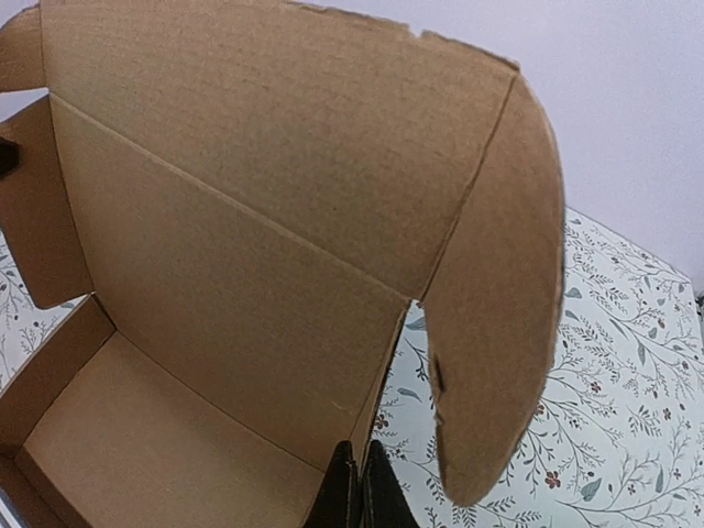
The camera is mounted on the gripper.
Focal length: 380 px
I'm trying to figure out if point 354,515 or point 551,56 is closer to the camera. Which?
point 354,515

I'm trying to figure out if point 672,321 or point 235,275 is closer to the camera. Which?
point 235,275

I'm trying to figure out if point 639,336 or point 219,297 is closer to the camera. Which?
point 219,297

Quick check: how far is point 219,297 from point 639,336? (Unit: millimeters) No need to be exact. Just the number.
516

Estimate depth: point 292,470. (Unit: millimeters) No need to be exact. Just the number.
267

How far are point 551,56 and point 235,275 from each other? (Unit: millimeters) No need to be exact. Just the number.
525

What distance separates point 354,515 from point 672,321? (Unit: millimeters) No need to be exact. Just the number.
613

